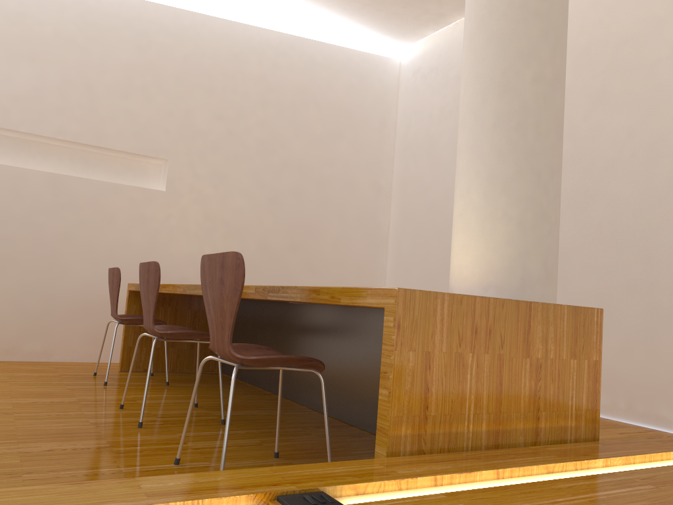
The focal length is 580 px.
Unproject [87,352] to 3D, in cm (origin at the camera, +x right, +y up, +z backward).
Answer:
(-187, -75, -438)

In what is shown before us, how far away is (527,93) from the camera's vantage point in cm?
227

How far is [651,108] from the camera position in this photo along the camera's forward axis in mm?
3569

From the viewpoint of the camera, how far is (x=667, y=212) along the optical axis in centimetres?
341

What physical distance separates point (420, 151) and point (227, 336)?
415cm

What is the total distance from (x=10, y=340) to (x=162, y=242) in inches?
50.4

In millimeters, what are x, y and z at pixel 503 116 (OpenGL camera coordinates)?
(652, 532, -2273)

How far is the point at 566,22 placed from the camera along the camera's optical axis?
239 cm

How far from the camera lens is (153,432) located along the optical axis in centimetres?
234

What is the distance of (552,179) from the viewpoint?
2.28 m

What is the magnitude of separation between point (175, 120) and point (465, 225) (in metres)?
3.23

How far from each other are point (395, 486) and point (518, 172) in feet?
4.81

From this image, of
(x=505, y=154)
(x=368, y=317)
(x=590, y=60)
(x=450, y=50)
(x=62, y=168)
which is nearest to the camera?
(x=505, y=154)

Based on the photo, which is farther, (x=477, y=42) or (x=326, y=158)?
(x=326, y=158)

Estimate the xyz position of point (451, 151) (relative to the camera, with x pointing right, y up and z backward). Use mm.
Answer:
(1017, 890, -5141)

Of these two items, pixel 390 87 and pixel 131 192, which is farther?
pixel 390 87

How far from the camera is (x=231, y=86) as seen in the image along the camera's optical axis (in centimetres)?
505

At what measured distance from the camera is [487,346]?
1.49m

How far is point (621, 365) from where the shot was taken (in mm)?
3551

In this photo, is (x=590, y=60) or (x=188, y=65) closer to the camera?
(x=590, y=60)

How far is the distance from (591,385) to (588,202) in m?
2.48

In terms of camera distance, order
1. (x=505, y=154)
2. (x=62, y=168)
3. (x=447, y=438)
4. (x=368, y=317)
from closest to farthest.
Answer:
(x=447, y=438)
(x=505, y=154)
(x=368, y=317)
(x=62, y=168)

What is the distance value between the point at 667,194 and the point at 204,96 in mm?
3543
